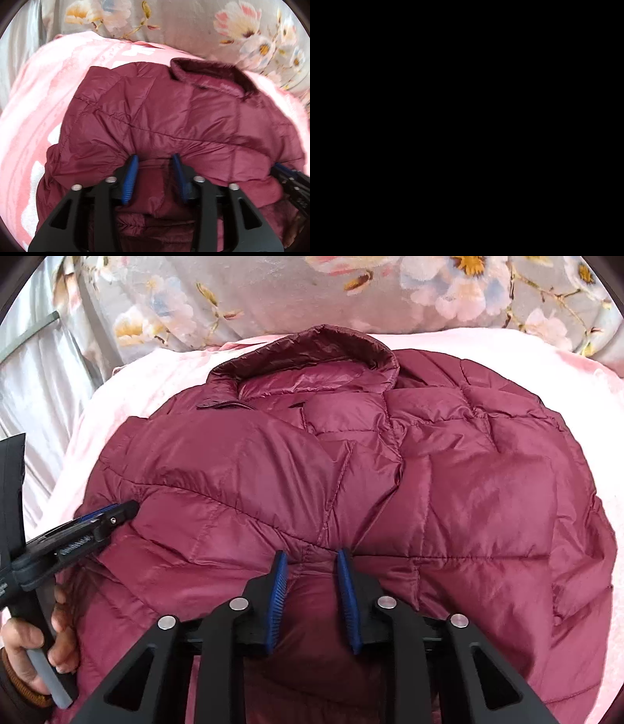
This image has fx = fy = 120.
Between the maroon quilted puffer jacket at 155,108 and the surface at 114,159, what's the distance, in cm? 7.3
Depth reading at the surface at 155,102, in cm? 14.1
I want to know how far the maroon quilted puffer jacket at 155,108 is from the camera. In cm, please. 13.7
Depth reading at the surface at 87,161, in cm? 10.6
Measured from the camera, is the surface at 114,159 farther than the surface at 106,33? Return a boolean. False
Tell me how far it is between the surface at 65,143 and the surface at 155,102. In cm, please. 12.0
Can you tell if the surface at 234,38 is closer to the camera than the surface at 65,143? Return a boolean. False
